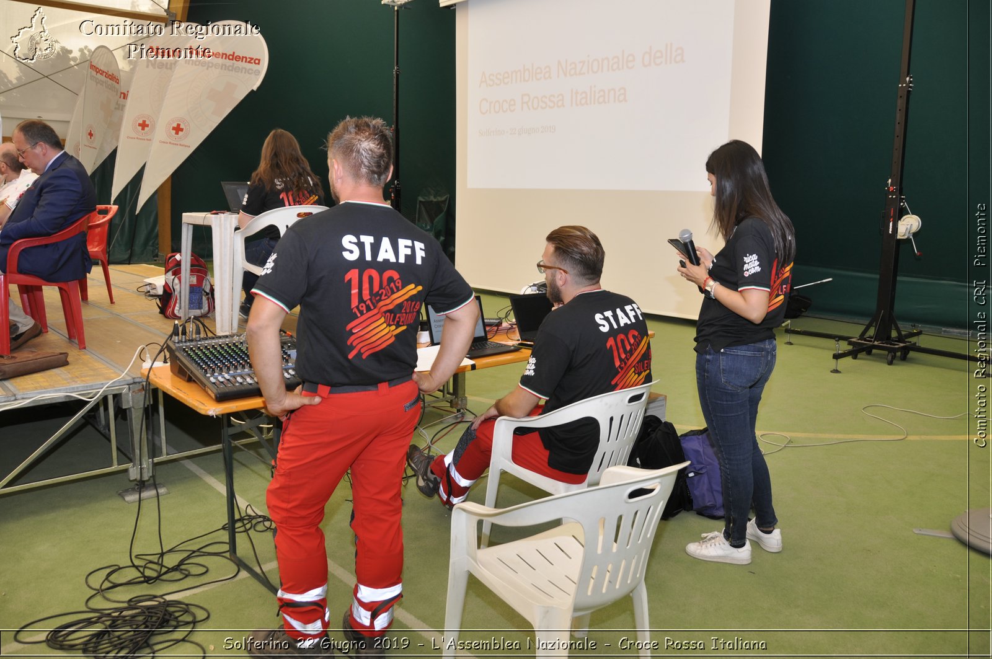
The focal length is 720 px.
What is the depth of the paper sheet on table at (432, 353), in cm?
296.7
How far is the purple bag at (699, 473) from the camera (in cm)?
297.3
